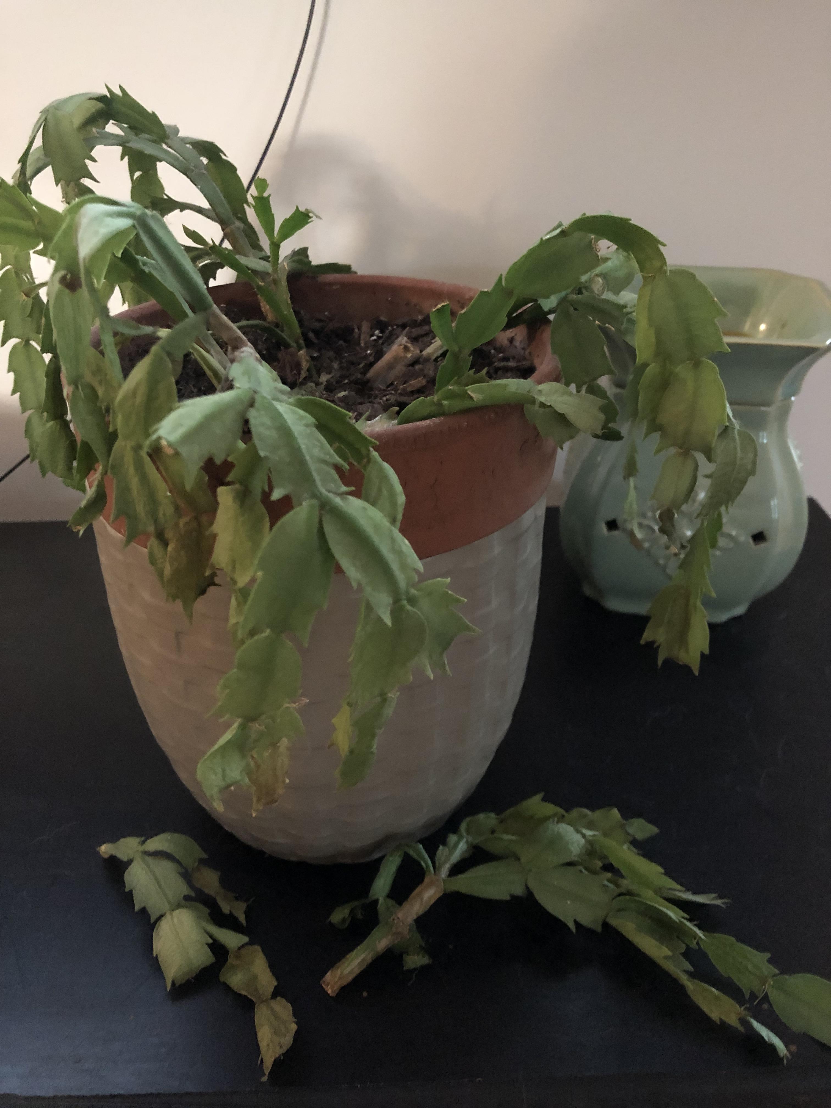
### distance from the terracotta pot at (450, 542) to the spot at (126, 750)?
about 22.2 centimetres

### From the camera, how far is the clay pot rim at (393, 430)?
about 29.5 centimetres

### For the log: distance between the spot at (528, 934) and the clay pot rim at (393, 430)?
about 20.1 centimetres

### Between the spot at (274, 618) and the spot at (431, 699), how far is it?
about 11.6 centimetres

